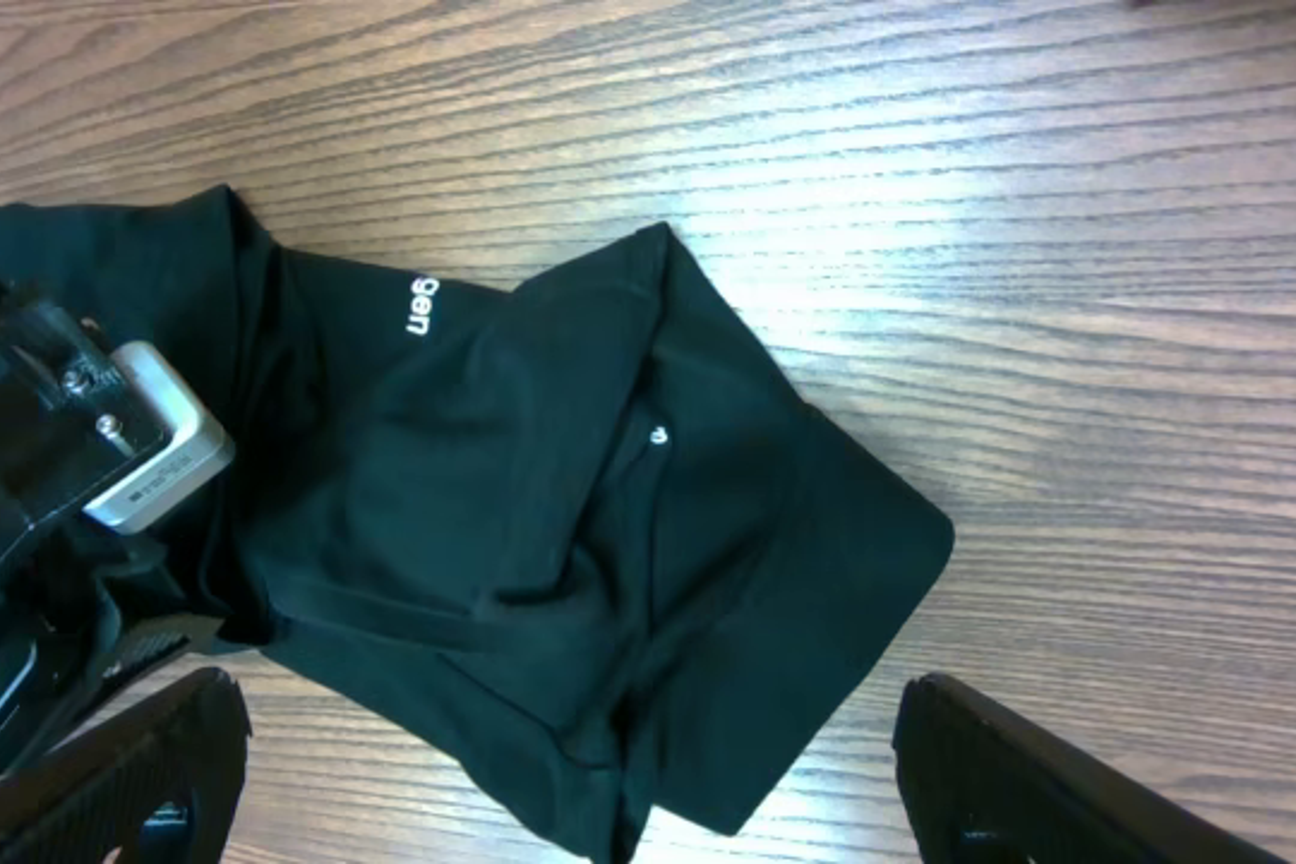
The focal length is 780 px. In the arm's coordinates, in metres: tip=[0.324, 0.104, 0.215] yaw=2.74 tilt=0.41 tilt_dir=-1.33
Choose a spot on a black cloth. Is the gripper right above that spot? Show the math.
Black cloth: pixel (541, 529)
Where the gripper would land: (706, 469)
Error right in the picture: about -0.059 m
Error up in the picture: about -0.023 m
Picture right, in the arm's axes = (cos(yaw), sin(yaw)) = (cos(2.74), sin(2.74)) = (-0.920, 0.391)
Picture up, in the arm's axes = (-sin(yaw), cos(yaw)) = (-0.391, -0.920)
Move = error right * picture right + error up * picture up = -0.059 * (-0.920, 0.391) + (-0.023) * (-0.391, -0.920) = (0.063, -0.002) m
Target = tip + move = (0.324, 0.104) + (0.063, -0.002) = (0.387, 0.102) m
Distance to move = sqrt(0.063^2 + (-0.002)^2) = 0.063 m
Lined up (within 0.02 m)? 0.063 >= 0.02, so no
